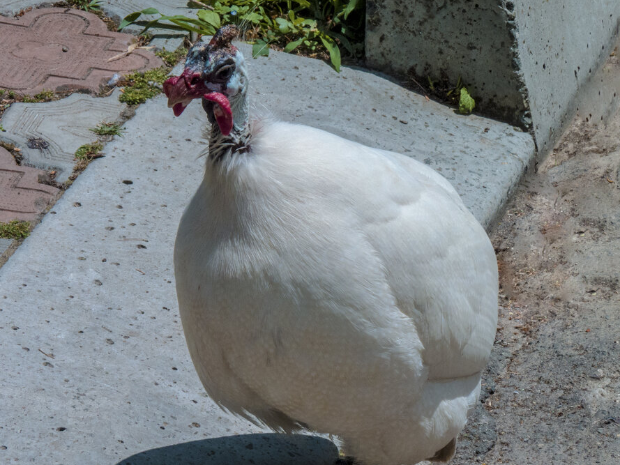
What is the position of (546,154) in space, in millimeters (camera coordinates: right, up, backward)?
(1540, 509, -5388)

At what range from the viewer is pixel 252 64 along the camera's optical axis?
17.3 ft

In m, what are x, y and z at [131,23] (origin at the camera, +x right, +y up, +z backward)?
(-1.17, 1.37, -5.44)

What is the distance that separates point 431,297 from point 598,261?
217cm

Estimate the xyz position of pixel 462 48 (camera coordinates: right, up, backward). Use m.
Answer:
(0.94, 1.14, -5.14)

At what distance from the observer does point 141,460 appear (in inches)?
116

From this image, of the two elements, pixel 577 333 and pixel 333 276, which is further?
pixel 577 333

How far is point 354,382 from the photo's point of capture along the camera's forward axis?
99.0 inches

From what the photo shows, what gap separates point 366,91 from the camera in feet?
17.2

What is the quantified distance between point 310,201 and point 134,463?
49.1 inches

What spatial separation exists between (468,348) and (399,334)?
0.45 m

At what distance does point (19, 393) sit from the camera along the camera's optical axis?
3.03 metres

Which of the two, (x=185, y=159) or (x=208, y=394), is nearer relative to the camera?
(x=208, y=394)

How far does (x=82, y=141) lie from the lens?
446 cm

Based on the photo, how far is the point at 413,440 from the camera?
2.80 m

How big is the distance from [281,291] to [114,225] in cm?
188

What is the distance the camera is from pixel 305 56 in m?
5.48

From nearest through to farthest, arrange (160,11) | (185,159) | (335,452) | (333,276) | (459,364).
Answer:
(333,276)
(459,364)
(335,452)
(185,159)
(160,11)

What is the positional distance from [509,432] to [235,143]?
2091mm

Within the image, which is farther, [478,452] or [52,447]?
[478,452]

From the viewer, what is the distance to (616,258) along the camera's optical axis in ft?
14.6

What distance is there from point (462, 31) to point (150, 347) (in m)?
2.86

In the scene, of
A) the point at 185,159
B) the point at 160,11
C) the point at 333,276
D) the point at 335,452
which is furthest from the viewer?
the point at 160,11
